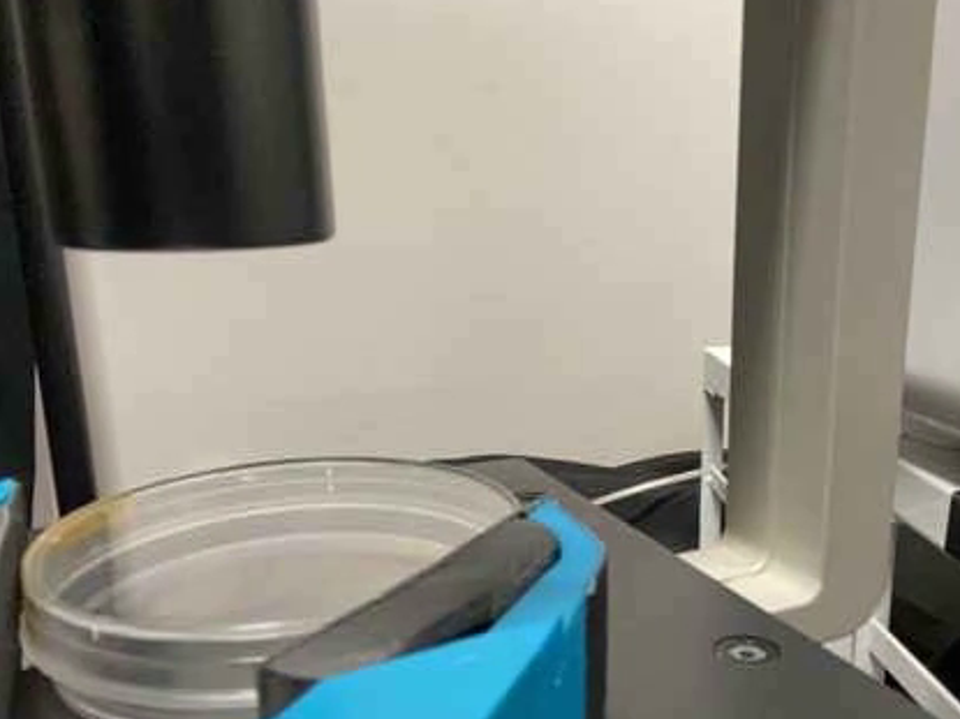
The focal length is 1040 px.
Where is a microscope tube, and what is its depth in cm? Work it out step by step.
Pixel: (190, 82)
Edge pixels: (39, 79), (315, 56)
Apparent size = √((315 - 39)² + (79 - 56)²) = 277 px
True size ≈ 4.0 cm
Distance from the camera = focal length · true size / apparent size = 1040 · 4.0 / 277 = 15.0 cm
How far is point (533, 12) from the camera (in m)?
0.91
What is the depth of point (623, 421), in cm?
102.9
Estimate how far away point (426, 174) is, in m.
0.93
